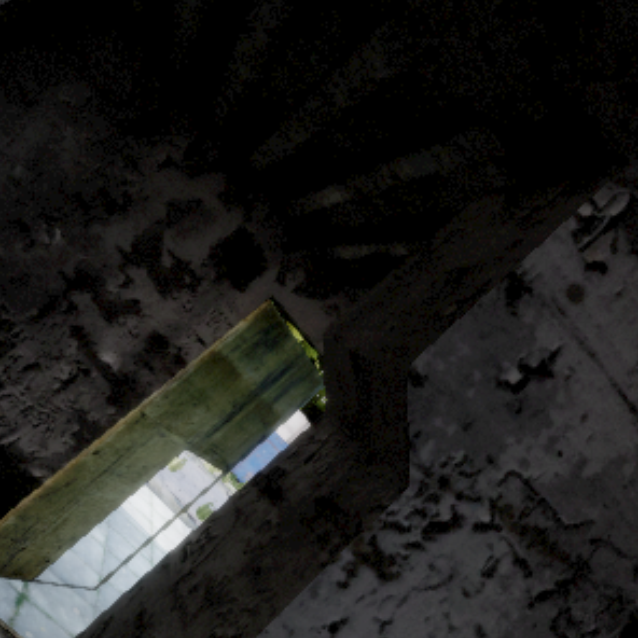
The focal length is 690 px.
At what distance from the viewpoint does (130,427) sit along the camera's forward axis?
7.57 meters

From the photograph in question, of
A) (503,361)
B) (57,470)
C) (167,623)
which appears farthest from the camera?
(57,470)

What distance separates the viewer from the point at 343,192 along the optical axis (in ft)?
16.0

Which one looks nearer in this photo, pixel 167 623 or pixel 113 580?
pixel 167 623

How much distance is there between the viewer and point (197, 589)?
4.15 feet

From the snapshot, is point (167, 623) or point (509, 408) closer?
point (509, 408)

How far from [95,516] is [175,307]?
9.20ft

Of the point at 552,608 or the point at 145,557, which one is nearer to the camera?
the point at 552,608

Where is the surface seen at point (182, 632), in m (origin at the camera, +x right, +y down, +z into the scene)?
(-0.20, 0.50, 1.17)

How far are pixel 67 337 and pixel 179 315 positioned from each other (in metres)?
0.98

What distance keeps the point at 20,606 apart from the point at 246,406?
3.05 meters

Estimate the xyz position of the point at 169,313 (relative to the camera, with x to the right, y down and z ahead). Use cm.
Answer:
(-137, -6, 708)

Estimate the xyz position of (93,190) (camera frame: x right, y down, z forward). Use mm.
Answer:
(-1980, -1184, 6858)

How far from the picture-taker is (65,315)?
272 inches

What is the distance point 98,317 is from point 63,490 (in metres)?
1.89

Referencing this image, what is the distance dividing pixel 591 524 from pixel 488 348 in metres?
0.37

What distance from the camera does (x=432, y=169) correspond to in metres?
3.31

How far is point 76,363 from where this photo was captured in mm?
6948

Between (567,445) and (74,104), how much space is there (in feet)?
21.6

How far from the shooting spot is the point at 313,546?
1088mm

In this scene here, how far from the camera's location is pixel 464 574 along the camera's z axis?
3.47 ft

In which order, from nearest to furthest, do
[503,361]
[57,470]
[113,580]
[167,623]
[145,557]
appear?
1. [503,361]
2. [167,623]
3. [57,470]
4. [113,580]
5. [145,557]

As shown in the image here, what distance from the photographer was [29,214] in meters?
6.76
